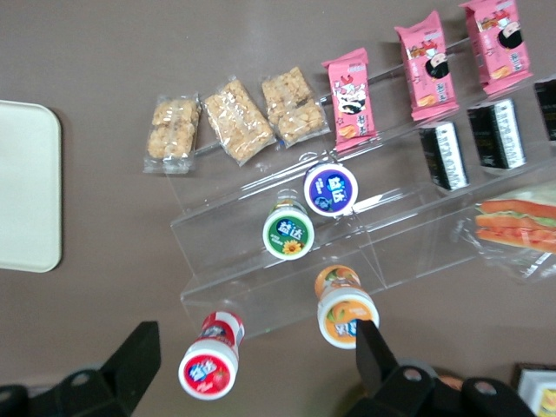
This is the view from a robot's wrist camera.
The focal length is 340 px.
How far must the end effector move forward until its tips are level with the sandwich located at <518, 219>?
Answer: Around 0.170 meters to go.
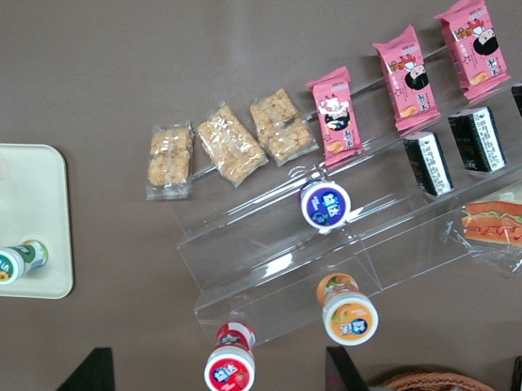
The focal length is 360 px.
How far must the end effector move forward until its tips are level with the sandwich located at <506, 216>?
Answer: Around 0.224 meters to go.
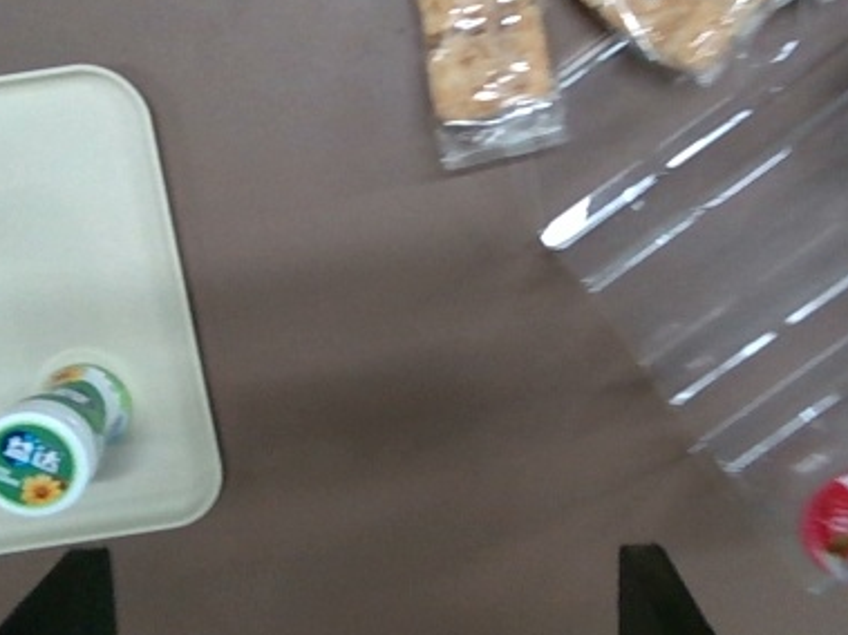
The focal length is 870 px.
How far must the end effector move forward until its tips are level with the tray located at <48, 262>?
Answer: Around 0.323 meters to go.
